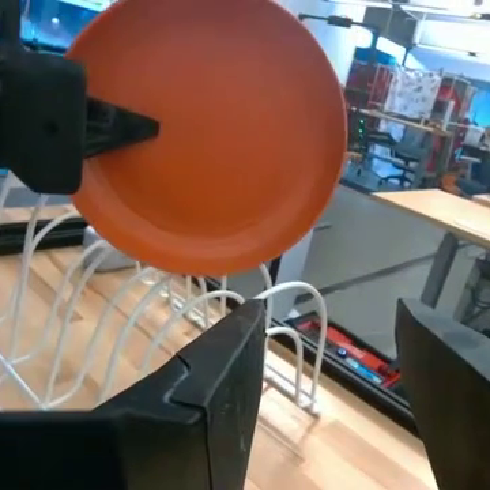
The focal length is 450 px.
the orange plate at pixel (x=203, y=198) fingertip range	24 centimeters
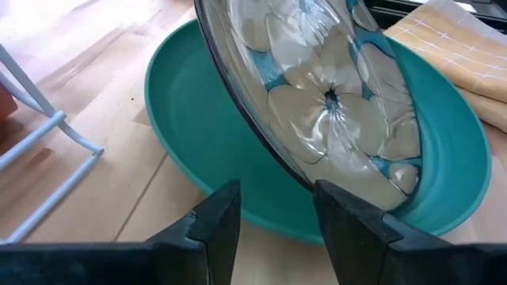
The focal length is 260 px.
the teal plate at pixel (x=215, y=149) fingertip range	9 centimeters
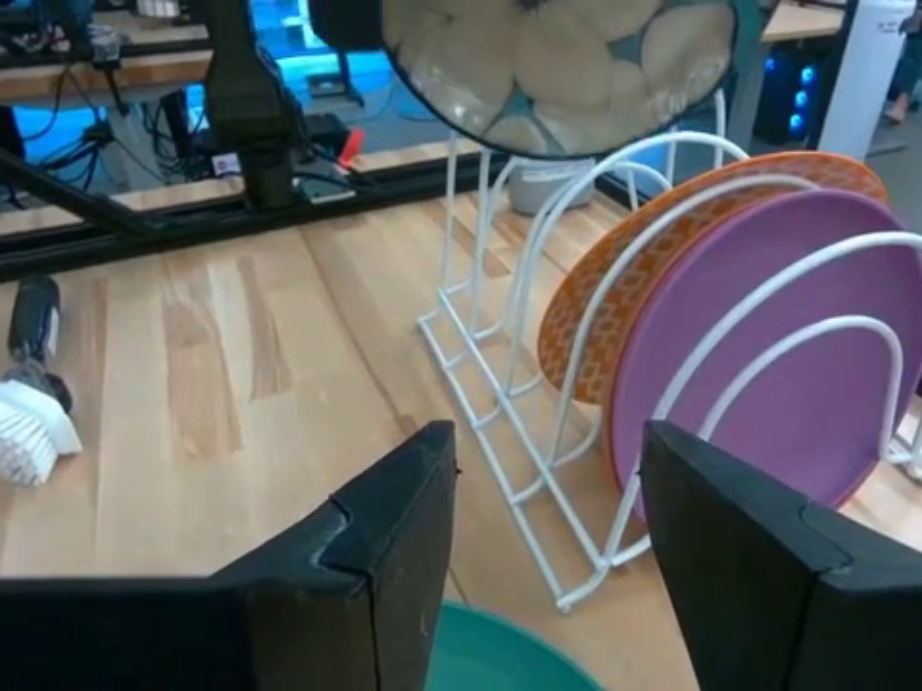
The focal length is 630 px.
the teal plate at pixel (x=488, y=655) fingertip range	21 centimeters
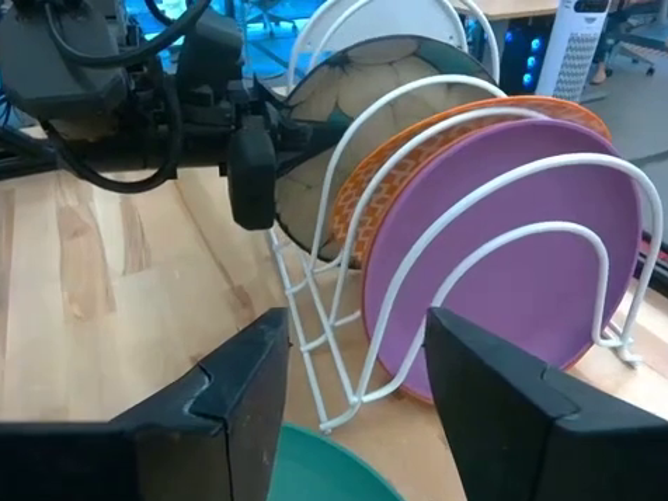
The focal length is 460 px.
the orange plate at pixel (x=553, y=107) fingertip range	23 centimeters
